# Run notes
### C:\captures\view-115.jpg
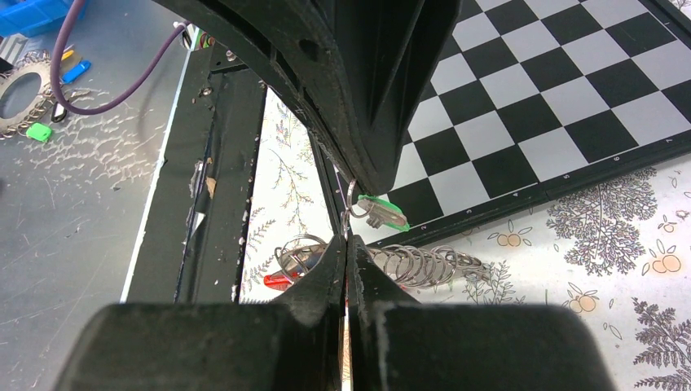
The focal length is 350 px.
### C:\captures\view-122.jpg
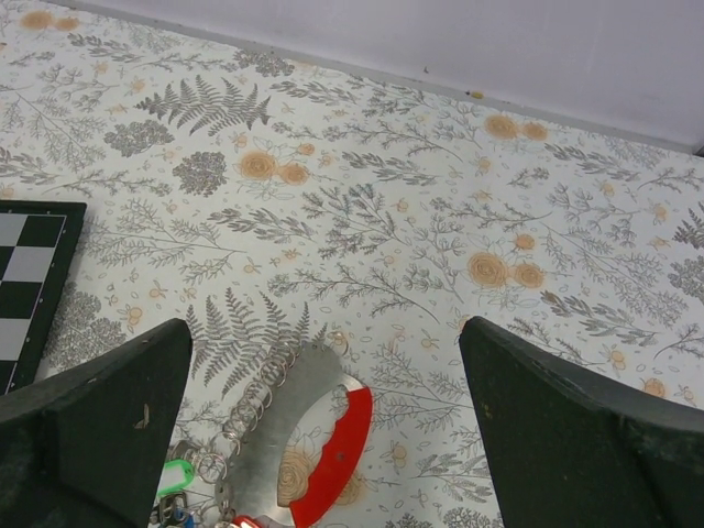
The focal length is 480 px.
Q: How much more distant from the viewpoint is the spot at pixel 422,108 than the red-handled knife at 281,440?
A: 210 mm.
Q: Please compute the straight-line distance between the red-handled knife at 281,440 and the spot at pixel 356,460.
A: 61 mm.
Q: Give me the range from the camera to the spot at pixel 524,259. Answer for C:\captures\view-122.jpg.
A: 484 mm.
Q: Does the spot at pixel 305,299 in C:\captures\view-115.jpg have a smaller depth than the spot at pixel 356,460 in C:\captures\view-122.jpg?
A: Yes.
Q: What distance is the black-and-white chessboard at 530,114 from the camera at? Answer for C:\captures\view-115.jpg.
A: 279 mm.
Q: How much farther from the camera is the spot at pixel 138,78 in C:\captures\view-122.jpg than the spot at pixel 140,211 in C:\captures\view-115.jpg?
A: 181 mm.
